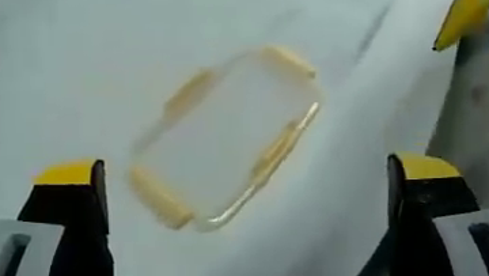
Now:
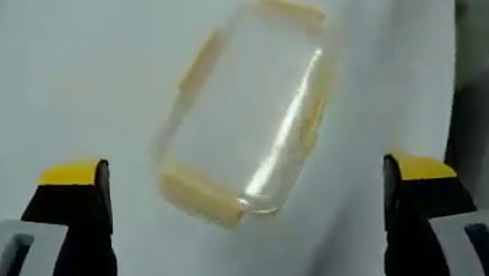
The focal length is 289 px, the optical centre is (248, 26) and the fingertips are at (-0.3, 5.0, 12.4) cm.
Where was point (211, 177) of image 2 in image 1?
[172, 185]
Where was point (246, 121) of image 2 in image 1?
[217, 148]
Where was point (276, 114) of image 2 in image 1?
[245, 150]
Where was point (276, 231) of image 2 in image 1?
[212, 244]
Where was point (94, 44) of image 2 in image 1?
[111, 48]
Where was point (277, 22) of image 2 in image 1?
[272, 72]
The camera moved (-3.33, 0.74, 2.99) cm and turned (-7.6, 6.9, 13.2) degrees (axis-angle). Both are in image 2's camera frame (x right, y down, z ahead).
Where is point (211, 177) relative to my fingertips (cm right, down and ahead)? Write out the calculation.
In image 1: (172, 185)
Lens distortion: large, but it mostly cancels out here
With the camera's turn undone = (172, 185) rotated by (7.6, -6.9, -13.2) degrees = (173, 159)
Parallax in x = 173 - 211 = -38 px
Pixels from centre = 173 - 248 = -75 px
Depth = (focal length * move right - pixels from centre * move ahead) / parallax = (289 * (-3.33) - (-75) * 2.99) / (-38) = (-962.37 - (-224.25)) / (-38) = -738.12 / (-38) = 19.4 cm
Right of the camera ~ -2.8 cm
Down from the camera ~ 11.2 cm
Offset = (right, down, depth) - fingertips = (-2.8, 11.2, 19.4) - (-0.3, 5.0, 12.4) = (-2.5, 6.2, 7.0) cm
Is that point where the fingertips would close? no
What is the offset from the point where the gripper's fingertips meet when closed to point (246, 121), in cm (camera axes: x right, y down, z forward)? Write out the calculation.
In image 1: (217, 148)
Lens distortion: small
With the camera's turn undone = (217, 148) rotated by (7.6, -6.9, -13.2) degrees = (207, 114)
Parallax in x = 207 - 246 = -39 px
Pixels from centre = 207 - 248 = -41 px
Depth = (focal length * move right - pixels from centre * move ahead) / parallax = (289 * (-3.33) - (-41) * 2.99) / (-39) = (-962.37 - (-122.59)) / (-39) = -839.78 / (-39) = 21.5 cm
Right of the camera ~ -0.2 cm
Down from the camera ~ 7.3 cm
Offset = (right, down, depth) - fingertips = (-0.2, 7.3, 21.5) - (-0.3, 5.0, 12.4) = (0.1, 2.3, 9.1) cm
Is that point where the fingertips would close? no
